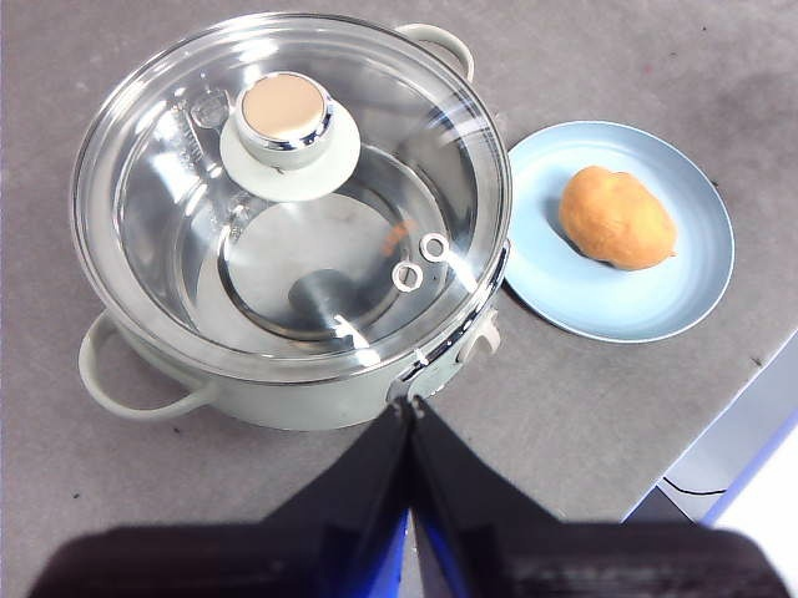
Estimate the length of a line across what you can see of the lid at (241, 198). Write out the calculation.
Physical size ~ 24.1 cm
Edge pixels: (74, 198), (509, 198)
Size in the image = 509 - 74 = 435 px
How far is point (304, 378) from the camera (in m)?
0.280
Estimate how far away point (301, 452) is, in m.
0.399
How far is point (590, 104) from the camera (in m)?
0.529
